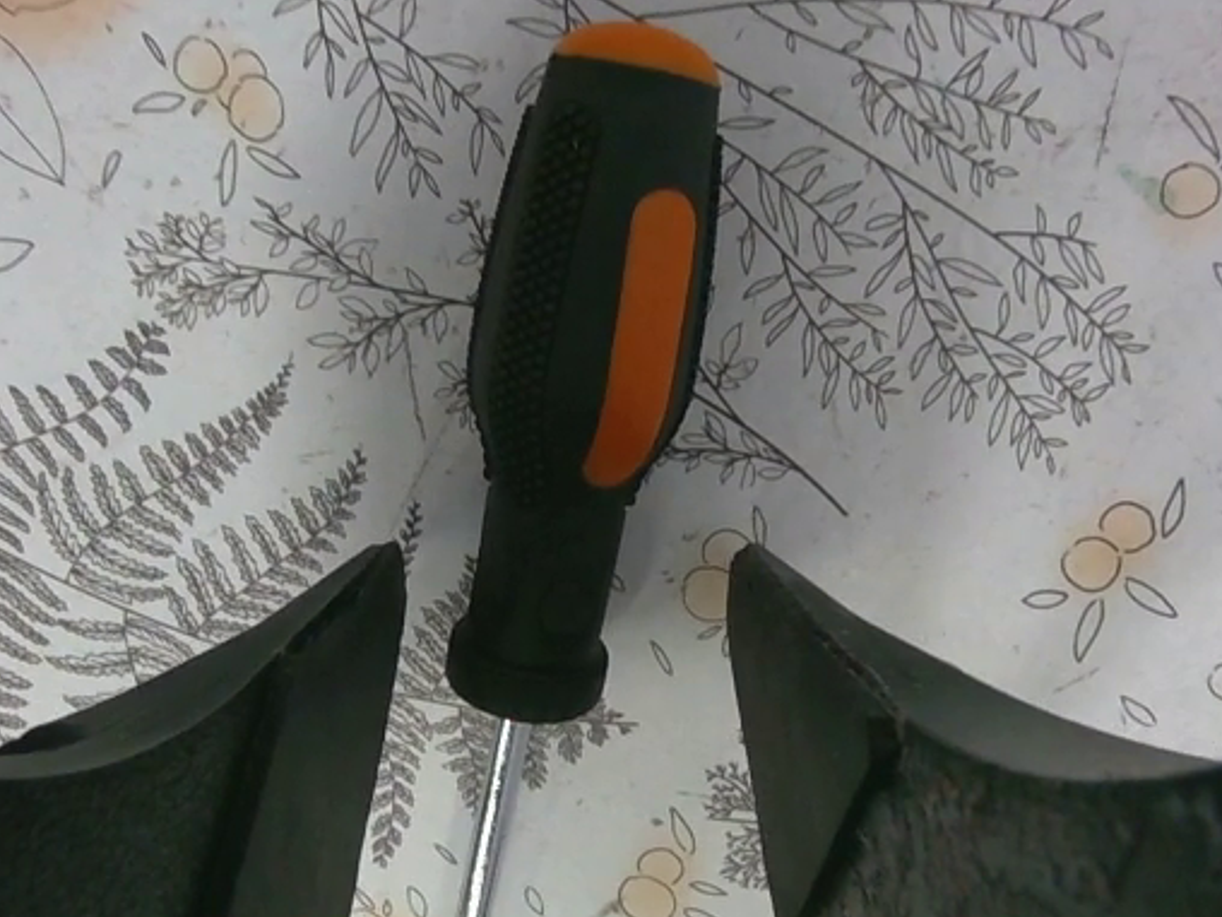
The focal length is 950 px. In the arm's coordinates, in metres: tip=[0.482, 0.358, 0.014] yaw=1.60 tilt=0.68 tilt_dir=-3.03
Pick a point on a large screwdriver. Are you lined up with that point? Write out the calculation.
Large screwdriver: pixel (592, 290)
Spot straight below the gripper: (562, 561)
Gap right in the picture: about 0.005 m
Gap up in the picture: about 0.043 m
Picture right, in the arm's axes = (cos(yaw), sin(yaw)) = (cos(1.60), sin(1.60)) = (-0.029, 1.000)
Picture up, in the arm's axes = (-sin(yaw), cos(yaw)) = (-1.000, -0.029)
Move = gap right * picture right + gap up * picture up = 0.005 * (-0.029, 1.000) + 0.043 * (-1.000, -0.029) = (-0.043, 0.004) m
New position = tip + move = (0.482, 0.358) + (-0.043, 0.004) = (0.439, 0.362) m
Distance to move = sqrt((-0.043)^2 + 0.004^2) = 0.043 m
Lined up (within 0.02 m)? 0.043 >= 0.02, so no
